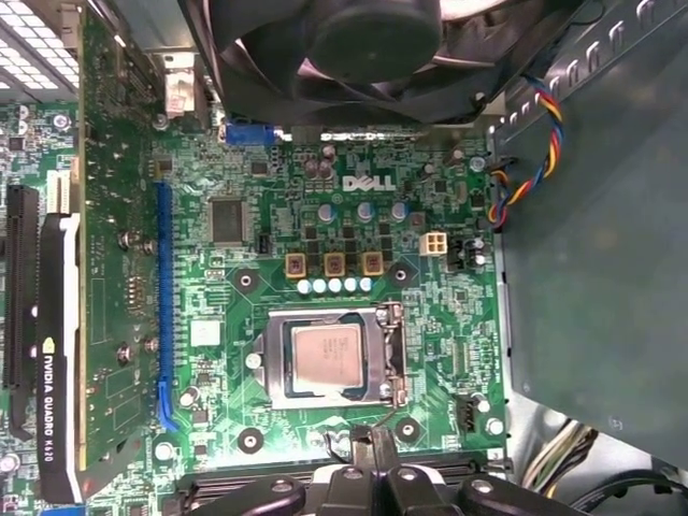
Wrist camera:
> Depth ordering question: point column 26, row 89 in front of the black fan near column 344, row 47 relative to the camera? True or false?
False.
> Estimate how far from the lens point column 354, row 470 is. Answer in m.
0.110m.
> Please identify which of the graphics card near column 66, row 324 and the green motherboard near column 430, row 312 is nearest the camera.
The graphics card.
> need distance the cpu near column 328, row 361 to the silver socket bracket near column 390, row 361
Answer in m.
0.030m.
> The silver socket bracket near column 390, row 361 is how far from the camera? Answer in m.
0.205m.
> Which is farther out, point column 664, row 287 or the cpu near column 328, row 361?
The cpu near column 328, row 361.
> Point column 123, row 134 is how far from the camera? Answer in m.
0.159m.
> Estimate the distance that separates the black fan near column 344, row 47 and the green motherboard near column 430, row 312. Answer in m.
0.136m.
